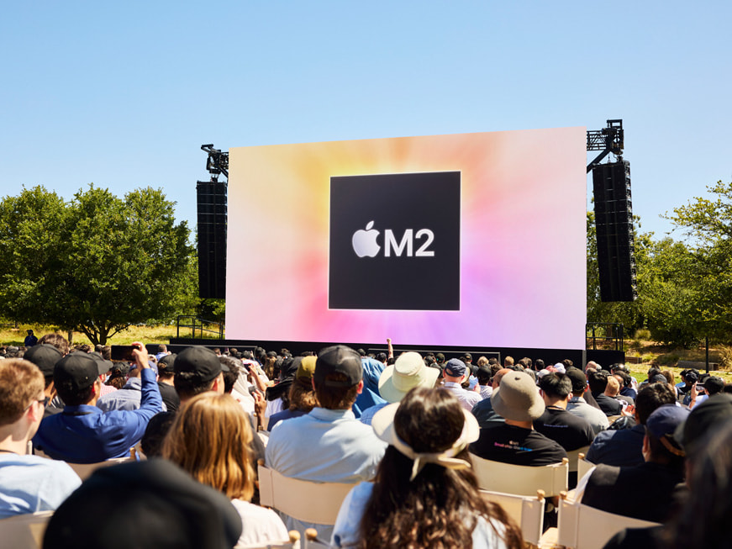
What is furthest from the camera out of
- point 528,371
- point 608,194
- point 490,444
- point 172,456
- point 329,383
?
point 608,194

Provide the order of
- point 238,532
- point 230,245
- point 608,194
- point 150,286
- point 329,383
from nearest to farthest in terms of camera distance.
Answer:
point 238,532 < point 329,383 < point 608,194 < point 230,245 < point 150,286

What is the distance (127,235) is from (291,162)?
11.3m

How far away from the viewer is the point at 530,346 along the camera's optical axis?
39.3 feet

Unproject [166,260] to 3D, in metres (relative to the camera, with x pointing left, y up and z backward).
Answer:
(7.70, 0.55, -23.23)

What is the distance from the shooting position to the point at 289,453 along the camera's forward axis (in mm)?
2274

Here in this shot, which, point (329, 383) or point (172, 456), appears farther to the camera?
point (329, 383)

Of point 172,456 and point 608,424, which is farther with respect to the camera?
point 608,424

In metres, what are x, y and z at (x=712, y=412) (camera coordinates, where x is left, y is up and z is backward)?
(-0.91, -0.36, -1.55)

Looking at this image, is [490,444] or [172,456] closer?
[172,456]

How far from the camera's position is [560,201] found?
12091 millimetres

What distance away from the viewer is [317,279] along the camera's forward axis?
44.8 feet

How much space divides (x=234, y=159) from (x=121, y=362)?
32.3 ft

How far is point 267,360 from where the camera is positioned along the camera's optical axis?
23.3 feet

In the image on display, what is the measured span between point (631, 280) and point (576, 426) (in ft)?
32.9

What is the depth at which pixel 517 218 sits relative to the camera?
12.3 m

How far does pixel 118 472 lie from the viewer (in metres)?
0.92

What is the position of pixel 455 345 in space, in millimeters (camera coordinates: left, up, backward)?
(-1887, -1481, -12490)

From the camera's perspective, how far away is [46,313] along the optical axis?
72.8 ft

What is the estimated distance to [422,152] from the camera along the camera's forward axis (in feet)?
42.8

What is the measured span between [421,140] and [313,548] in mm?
12035

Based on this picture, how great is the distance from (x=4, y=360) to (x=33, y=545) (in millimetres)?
679

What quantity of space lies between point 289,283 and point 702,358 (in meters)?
16.9
